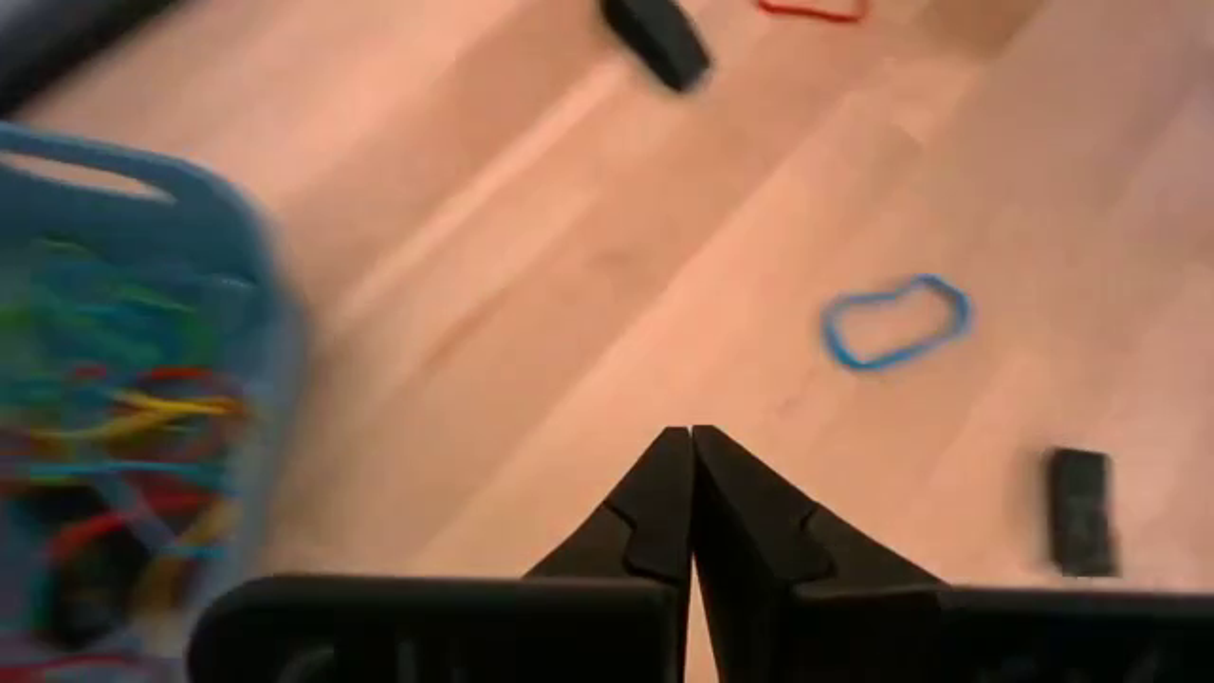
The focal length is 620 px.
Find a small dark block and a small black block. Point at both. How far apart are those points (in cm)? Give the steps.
Small dark block: pixel (1076, 467), depth: about 26.3 cm
Small black block: pixel (676, 63), depth: about 28.0 cm
Gap in the image plane: about 25.0 cm
Depth gap = 28.0 - 26.3 = 1.7 cm
Straight-line distance = sqrt(gap in the image plane^2 + depth gap^2) = sqrt(25.0^2 + 1.7^2) = 25.1 cm
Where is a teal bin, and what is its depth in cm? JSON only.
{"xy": [171, 230], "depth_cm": 21.8}
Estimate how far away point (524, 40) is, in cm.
28.6
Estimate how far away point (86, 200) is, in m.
0.20
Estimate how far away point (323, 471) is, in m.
0.24
